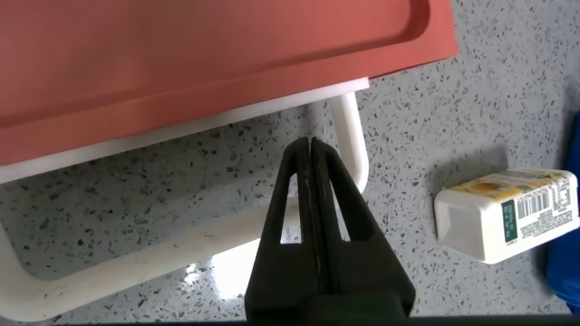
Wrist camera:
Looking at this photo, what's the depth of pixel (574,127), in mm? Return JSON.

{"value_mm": 247}

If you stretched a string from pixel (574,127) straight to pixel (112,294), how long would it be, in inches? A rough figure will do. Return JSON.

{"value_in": 14}

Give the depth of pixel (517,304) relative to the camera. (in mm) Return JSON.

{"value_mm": 245}

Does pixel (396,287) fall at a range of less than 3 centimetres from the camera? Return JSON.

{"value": false}

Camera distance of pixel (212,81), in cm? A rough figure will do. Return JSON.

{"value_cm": 8}

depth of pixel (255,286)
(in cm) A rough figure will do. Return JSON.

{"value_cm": 7}

